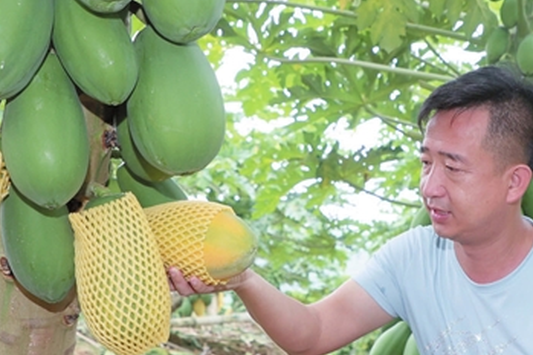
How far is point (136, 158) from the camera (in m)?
1.38
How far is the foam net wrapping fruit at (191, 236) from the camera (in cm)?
137.6
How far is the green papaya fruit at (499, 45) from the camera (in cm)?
286.5
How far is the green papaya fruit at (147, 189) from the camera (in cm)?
143.7
